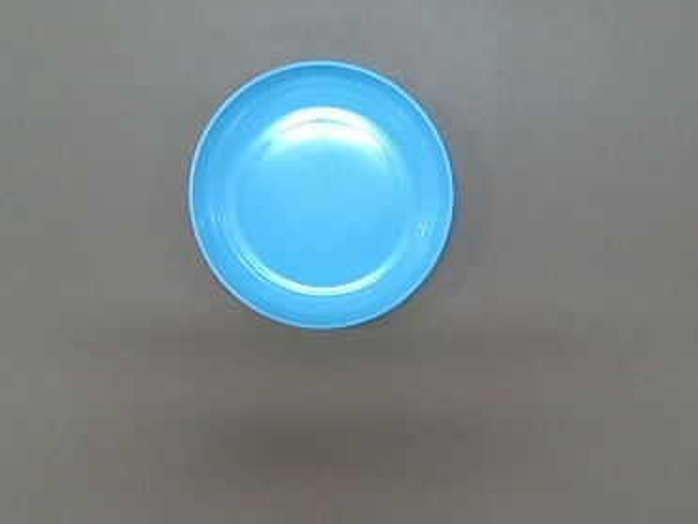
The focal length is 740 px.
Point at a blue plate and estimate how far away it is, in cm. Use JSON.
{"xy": [320, 188], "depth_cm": 56.2}
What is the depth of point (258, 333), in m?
0.593
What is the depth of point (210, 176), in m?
0.556
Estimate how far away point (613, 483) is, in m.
0.603
